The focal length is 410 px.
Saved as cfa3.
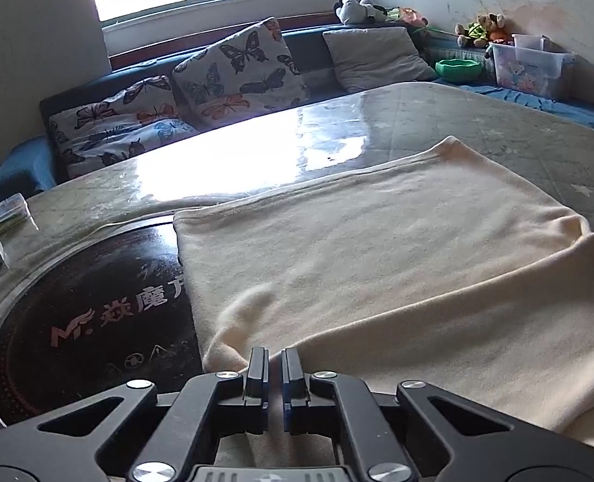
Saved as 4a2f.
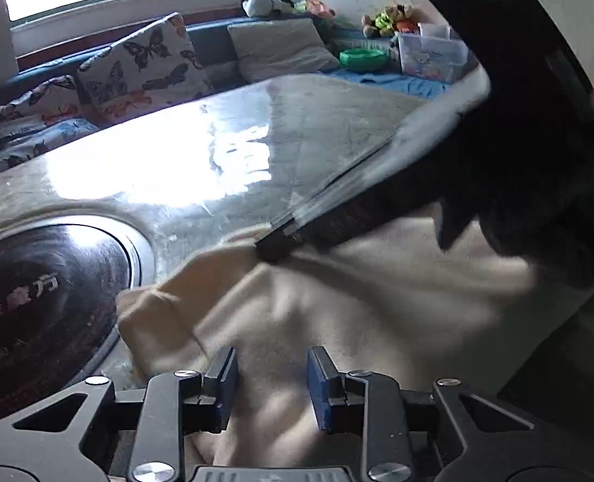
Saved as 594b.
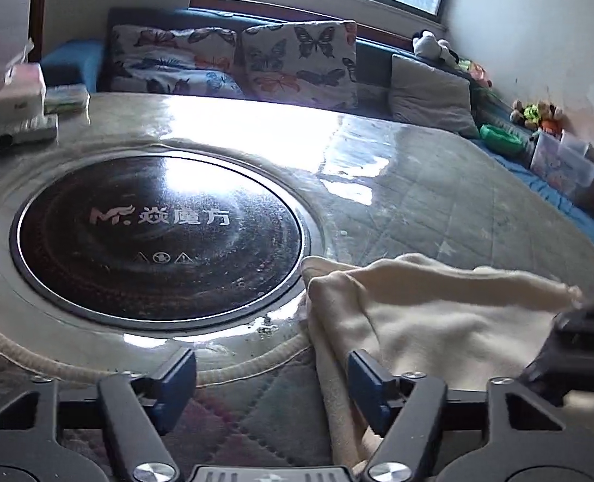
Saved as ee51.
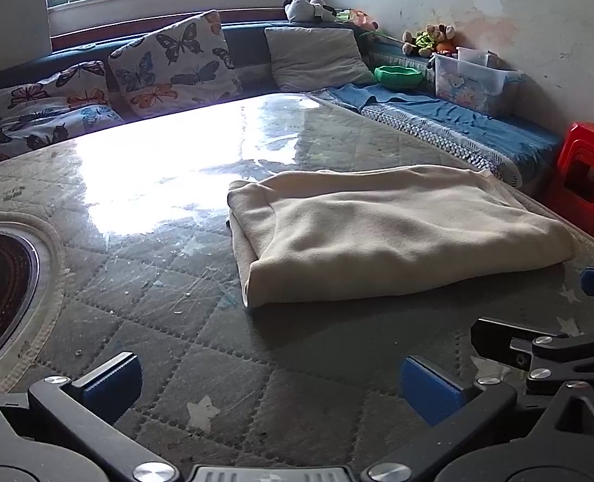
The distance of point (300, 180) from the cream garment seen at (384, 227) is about 10 centimeters.
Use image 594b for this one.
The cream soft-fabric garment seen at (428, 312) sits 24 centimeters from the camera.
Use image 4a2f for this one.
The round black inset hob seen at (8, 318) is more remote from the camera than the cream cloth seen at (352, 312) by 5 centimeters.
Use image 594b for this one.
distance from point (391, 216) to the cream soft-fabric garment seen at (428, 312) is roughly 16 centimeters
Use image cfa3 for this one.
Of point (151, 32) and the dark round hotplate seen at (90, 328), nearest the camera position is the dark round hotplate seen at (90, 328).
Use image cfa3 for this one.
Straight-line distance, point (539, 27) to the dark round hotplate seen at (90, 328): 243 centimeters.
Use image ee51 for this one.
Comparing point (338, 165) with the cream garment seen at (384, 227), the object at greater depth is point (338, 165).
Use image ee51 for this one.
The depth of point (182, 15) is 224 centimeters.
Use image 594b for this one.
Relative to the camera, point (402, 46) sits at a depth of 256 centimeters.
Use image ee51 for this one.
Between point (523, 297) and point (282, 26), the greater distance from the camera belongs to point (282, 26).
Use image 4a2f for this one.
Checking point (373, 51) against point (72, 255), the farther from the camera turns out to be point (373, 51).
